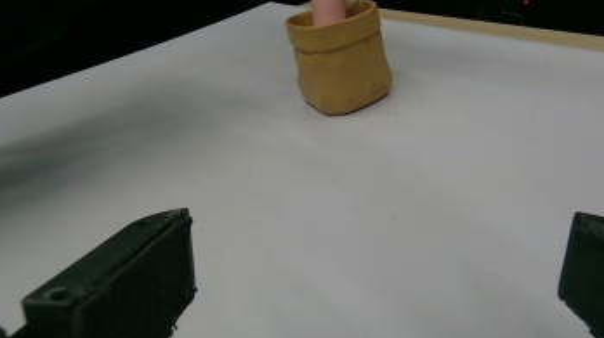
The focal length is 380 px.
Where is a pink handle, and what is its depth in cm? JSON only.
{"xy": [328, 14], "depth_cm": 31.7}
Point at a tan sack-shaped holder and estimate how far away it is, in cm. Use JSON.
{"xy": [344, 75], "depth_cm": 30.9}
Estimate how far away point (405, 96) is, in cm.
33.7
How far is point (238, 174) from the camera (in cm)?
28.8
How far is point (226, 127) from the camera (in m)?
0.350
